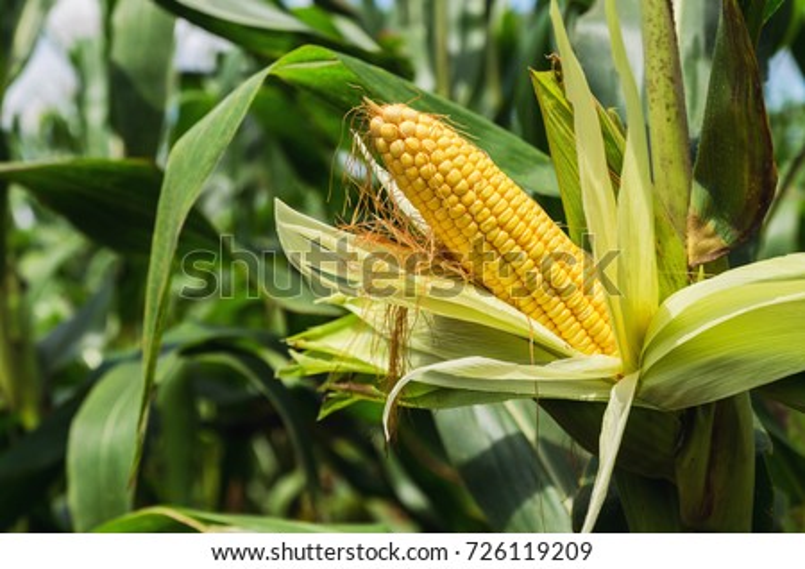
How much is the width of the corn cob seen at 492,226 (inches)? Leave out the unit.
1.7
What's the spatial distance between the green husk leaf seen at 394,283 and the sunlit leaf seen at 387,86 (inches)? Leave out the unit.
5.0
